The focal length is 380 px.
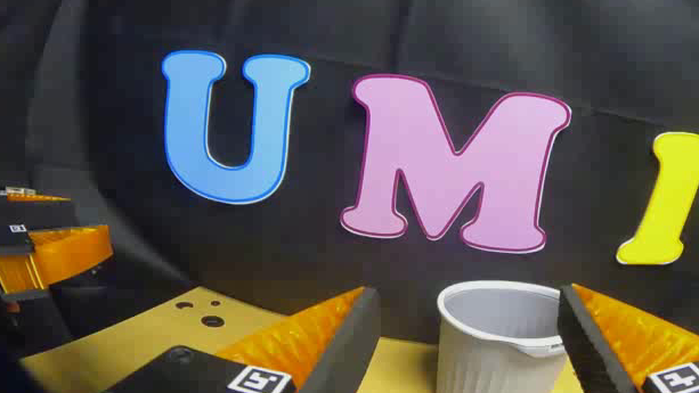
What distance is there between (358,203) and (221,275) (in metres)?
0.420

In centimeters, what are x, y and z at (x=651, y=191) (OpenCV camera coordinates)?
(54.2, 1.5, 50.2)

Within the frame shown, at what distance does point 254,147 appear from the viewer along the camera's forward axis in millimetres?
707

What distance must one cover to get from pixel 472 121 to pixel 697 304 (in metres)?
0.739

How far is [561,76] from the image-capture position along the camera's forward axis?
50.0 cm

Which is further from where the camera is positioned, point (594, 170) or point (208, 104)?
point (208, 104)

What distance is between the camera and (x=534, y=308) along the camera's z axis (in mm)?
520

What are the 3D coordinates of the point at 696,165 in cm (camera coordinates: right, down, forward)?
(63.6, -3.4, 45.4)

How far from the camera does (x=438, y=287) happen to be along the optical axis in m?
0.685

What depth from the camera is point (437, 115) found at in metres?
0.579

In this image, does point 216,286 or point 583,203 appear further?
point 216,286

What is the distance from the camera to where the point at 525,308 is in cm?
52.9

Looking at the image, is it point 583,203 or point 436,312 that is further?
point 436,312

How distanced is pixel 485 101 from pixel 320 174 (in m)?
0.334

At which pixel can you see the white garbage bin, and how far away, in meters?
(497, 353), 0.392 meters

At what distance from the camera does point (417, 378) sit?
0.621m

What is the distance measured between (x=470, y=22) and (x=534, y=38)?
11.6cm

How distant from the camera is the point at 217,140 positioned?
0.733 m
